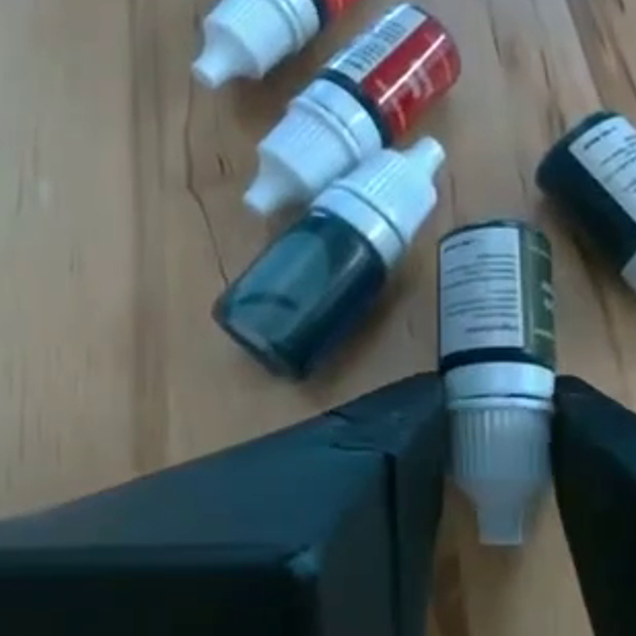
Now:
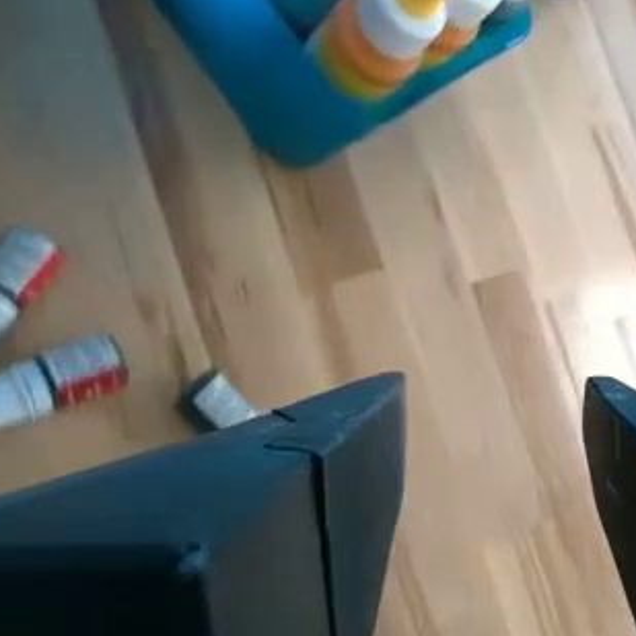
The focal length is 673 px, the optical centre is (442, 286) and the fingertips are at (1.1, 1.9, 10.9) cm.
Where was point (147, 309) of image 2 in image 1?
[510, 51]
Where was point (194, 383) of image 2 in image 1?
[574, 131]
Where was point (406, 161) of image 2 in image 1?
out of view
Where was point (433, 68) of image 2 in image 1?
out of view
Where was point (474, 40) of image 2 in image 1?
out of view
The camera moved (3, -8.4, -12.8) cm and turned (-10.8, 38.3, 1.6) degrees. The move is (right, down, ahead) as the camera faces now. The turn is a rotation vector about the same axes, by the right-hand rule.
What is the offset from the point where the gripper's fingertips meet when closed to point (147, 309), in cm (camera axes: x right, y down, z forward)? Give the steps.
In image 1: (510, 51)
Lens distortion: small
Without the rotation = (510, 51) rotated by (10.8, -38.3, -1.6) degrees = (-21, -167)
Parallax in y = -167 − 309 = -476 px
Pixels from centre = -167 − 286 = -453 px
Depth = (focal length × move down − pixels from centre × move ahead) ÷ parallax = (673 × (-8.4) − (-453) × (-12.8)) ÷ (-476) = (-5653.2 − 5798.4) ÷ (-476) = -11451.6 ÷ (-476) = 24.1 cm
Right of the camera = (x − centre x) × depth ÷ focal length = (147 − 442) × 24.1 ÷ 673 = -10.6 cm
Down from the camera = (y − centre y) × depth ÷ focal length = (309 − 286) × 24.1 ÷ 673 = 0.8 cm
Offset = (right, down, depth) − fingertips = (-10.6, 0.8, 24.1) − (1.1, 1.9, 10.9) = (-11.7, -1.1, 13.2) cm
Between the fingers? no
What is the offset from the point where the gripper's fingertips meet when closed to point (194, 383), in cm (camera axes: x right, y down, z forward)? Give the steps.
In image 1: (574, 131)
Lens distortion: small
Without the rotation = (574, 131) rotated by (10.8, -38.3, -1.6) degrees = (79, -38)
Parallax in y = -38 − 383 = -421 px
Pixels from centre = -38 − 286 = -324 px
Depth = (focal length × move down − pixels from centre × move ahead) ÷ parallax = (673 × (-8.4) − (-324) × (-12.8)) ÷ (-421) = (-5653.2 − 4147.2) ÷ (-421) = -9800.4 ÷ (-421) = 23.3 cm
Right of the camera = (x − centre x) × depth ÷ focal length = (194 − 442) × 23.3 ÷ 673 = -8.6 cm
Down from the camera = (y − centre y) × depth ÷ focal length = (383 − 286) × 23.3 ÷ 673 = 3.4 cm
Offset = (right, down, depth) − fingertips = (-8.6, 3.4, 23.3) − (1.1, 1.9, 10.9) = (-9.7, 1.5, 12.4) cm
Between the fingers? no
